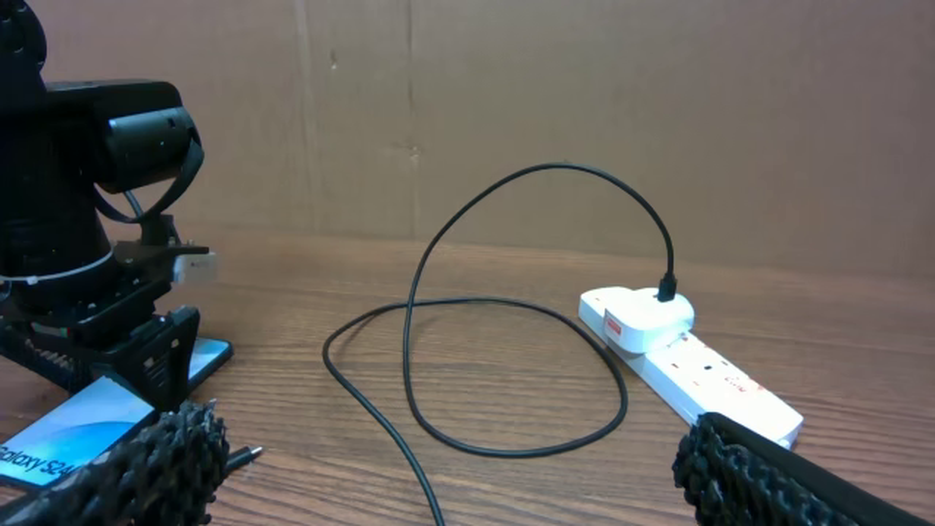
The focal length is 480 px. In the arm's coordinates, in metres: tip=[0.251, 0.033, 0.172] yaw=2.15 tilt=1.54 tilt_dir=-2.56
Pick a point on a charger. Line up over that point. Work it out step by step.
Charger: pixel (640, 323)
Where the gripper would land: below the picture
Offset right in the picture ≈ 0.139 m
Offset up in the picture ≈ 0.246 m
Picture right, in the arm's axes = (cos(yaw), sin(yaw)) = (cos(2.15), sin(2.15)) = (-0.547, 0.837)
Picture up, in the arm's axes = (-sin(yaw), cos(yaw)) = (-0.837, -0.547)
Move = offset right × picture right + offset up × picture up = 0.139 × (-0.547, 0.837) + 0.246 × (-0.837, -0.547) = (-0.282, -0.018) m
New position = tip + move = (0.251, 0.033) + (-0.282, -0.018) = (-0.031, 0.015) m
Distance to move = √((-0.282)² + (-0.018)²) = 0.283 m
Already lined up (within 0.02 m)? 0.283 ≥ 0.02, so no
